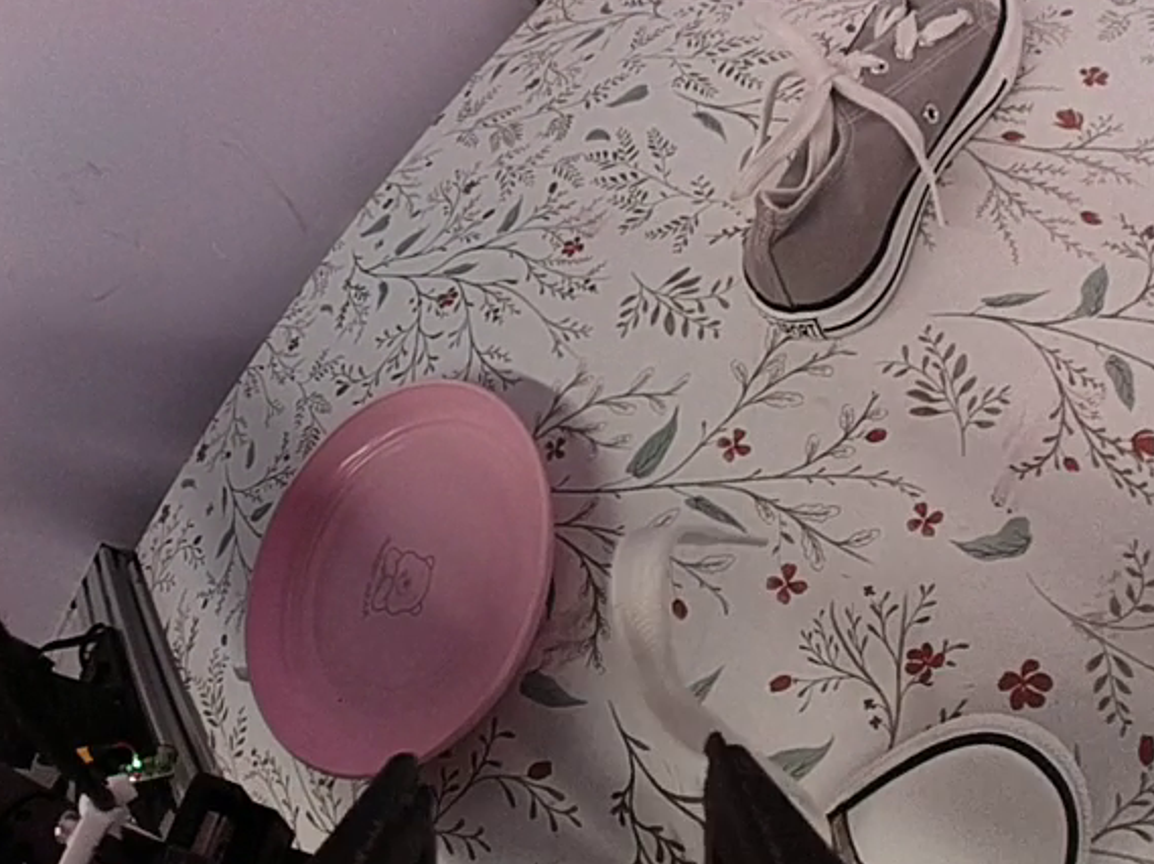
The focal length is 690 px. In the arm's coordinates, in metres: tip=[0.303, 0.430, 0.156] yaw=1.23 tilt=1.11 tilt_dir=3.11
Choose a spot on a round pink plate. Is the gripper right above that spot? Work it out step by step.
Round pink plate: at (400, 583)
Going straight down, the gripper lands at: (798, 789)
Error right in the picture ≈ -0.176 m
Error up in the picture ≈ 0.110 m
Picture right, in the arm's axes = (cos(yaw), sin(yaw)) = (cos(1.23), sin(1.23)) = (0.334, 0.942)
Picture up, in the arm's axes = (-sin(yaw), cos(yaw)) = (-0.942, 0.334)
Move = error right · picture right + error up · picture up = -0.176 · (0.334, 0.942) + 0.110 · (-0.942, 0.334) = (-0.162, -0.129) m
Goal = tip + move = (0.303, 0.430) + (-0.162, -0.129) = (0.141, 0.301) m
Length of the move = √((-0.162)² + (-0.129)²) = 0.207 m
Lined up (within 0.02 m)? 0.207 ≥ 0.02, so no
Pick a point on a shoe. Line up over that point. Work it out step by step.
Shoe: at (836, 187)
Going straight down, the gripper lands at: (798, 789)
Error right in the picture ≈ 0.068 m
Error up in the picture ≈ 0.189 m
Picture right, in the arm's axes = (cos(yaw), sin(yaw)) = (cos(1.23), sin(1.23)) = (0.334, 0.942)
Picture up, in the arm's axes = (-sin(yaw), cos(yaw)) = (-0.942, 0.334)
Move = error right · picture right + error up · picture up = 0.068 · (0.334, 0.942) + 0.189 · (-0.942, 0.334) = (-0.155, 0.127) m
Goal = tip + move = (0.303, 0.430) + (-0.155, 0.127) = (0.148, 0.557) m
Length of the move = √((-0.155)² + 0.127²) = 0.200 m
Lined up to begin with (within 0.02 m)? 0.200 ≥ 0.02, so no
